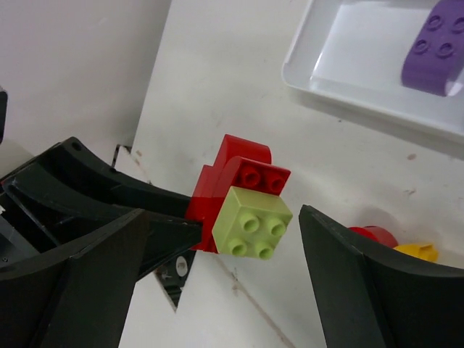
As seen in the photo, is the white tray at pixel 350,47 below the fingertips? no
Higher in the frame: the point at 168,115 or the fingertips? the point at 168,115
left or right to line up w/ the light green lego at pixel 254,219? right
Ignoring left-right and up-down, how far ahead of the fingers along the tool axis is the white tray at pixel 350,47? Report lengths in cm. roughly 17.4 centimeters
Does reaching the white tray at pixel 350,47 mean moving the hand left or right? right
